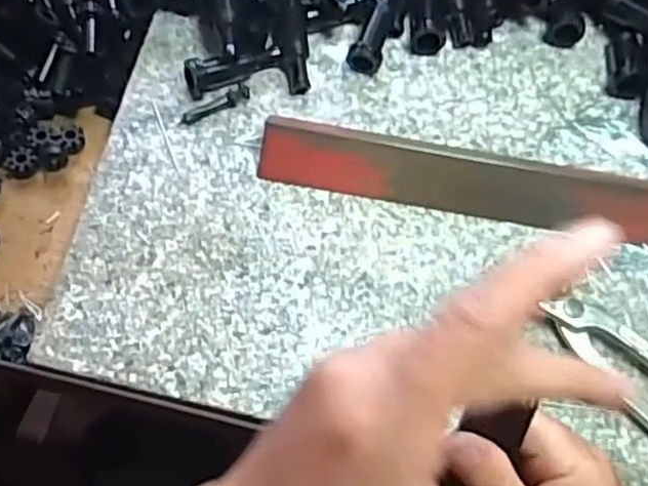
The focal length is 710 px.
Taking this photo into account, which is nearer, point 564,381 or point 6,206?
point 564,381

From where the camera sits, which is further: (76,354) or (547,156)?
(547,156)

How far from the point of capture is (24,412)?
3.250ft

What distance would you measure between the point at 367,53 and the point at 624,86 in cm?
17.7

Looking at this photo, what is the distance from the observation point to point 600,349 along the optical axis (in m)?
0.444

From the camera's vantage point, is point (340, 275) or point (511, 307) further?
point (340, 275)

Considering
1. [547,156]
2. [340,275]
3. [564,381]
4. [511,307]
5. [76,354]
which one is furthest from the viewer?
[547,156]

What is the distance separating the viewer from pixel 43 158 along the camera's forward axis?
18.58 inches

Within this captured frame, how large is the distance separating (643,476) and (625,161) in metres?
0.212

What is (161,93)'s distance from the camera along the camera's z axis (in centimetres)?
48.7

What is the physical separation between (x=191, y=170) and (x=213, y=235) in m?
0.050

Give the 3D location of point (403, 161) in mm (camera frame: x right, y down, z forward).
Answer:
(49, -50, 462)

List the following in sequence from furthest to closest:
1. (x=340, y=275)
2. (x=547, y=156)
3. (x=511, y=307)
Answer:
(x=547, y=156) → (x=340, y=275) → (x=511, y=307)

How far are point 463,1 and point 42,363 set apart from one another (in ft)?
1.242

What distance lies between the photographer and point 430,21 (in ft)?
1.700

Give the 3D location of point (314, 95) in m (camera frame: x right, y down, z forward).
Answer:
(-0.008, -0.101, 0.503)

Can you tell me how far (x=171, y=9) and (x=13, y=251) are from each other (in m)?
0.208

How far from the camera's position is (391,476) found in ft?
0.566

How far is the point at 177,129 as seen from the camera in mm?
475

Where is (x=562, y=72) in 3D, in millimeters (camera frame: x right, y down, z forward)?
(167, -120, 542)

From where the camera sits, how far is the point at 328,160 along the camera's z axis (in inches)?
18.25

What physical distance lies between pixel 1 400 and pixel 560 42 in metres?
0.861

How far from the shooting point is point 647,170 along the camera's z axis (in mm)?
511
